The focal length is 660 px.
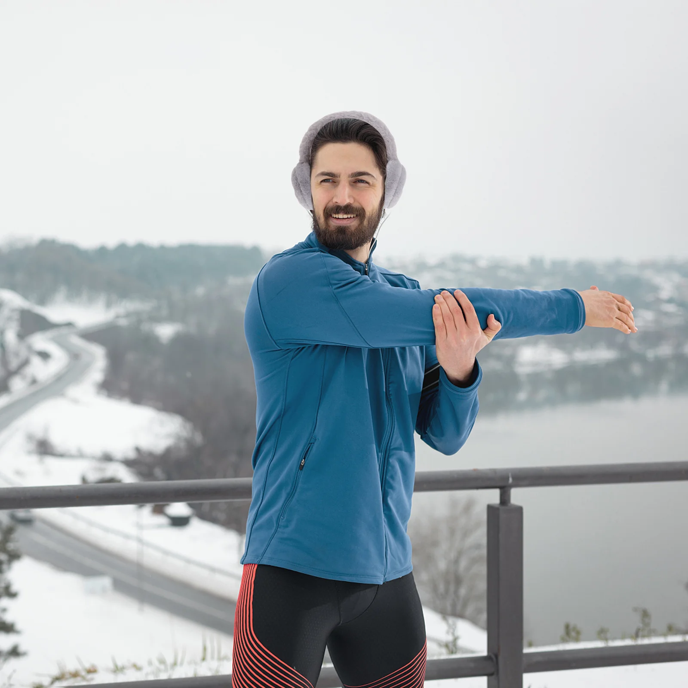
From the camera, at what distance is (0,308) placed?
88.5ft

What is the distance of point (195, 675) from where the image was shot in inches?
54.7

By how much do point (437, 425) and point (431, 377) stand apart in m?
0.08

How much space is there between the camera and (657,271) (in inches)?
1313

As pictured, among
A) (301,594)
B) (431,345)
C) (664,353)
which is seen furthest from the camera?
(664,353)

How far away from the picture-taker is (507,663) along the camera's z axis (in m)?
1.45

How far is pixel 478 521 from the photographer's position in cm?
211

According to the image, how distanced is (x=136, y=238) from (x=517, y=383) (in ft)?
73.5

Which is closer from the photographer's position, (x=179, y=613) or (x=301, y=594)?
(x=301, y=594)

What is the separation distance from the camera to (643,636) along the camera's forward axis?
2471mm

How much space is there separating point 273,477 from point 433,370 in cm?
31

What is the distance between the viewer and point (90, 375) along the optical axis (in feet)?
86.0

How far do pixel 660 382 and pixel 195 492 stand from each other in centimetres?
3281

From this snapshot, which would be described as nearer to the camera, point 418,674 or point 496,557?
point 418,674

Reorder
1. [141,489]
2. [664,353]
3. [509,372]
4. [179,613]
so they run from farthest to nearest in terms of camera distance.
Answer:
[664,353] > [509,372] > [179,613] > [141,489]

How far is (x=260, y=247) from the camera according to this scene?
3441cm

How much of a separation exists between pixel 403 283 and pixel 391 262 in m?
24.4

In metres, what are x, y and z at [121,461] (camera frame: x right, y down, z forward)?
(-8.61, 4.54, 25.50)

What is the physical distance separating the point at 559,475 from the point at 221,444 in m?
25.7

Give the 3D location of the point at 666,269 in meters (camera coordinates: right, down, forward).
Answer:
(17.03, -3.92, 34.91)

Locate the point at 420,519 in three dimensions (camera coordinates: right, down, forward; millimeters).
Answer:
(2408, 5496, 20719)

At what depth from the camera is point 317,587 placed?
2.92ft

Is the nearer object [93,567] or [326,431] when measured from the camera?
[326,431]
